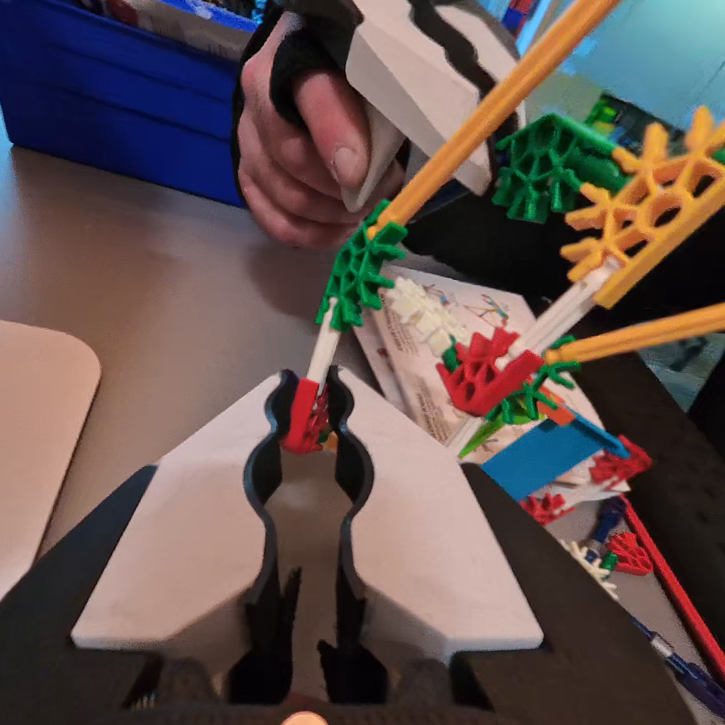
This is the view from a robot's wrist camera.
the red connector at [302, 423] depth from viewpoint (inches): 5.3
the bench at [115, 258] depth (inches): 11.8
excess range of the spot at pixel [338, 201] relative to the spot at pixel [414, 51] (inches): 3.3
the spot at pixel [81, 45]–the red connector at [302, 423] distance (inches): 13.7
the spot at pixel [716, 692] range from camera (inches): 8.4
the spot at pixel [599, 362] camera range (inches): 15.7
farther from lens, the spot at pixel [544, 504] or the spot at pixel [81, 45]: spot at pixel [81, 45]
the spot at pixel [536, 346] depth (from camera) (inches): 4.5
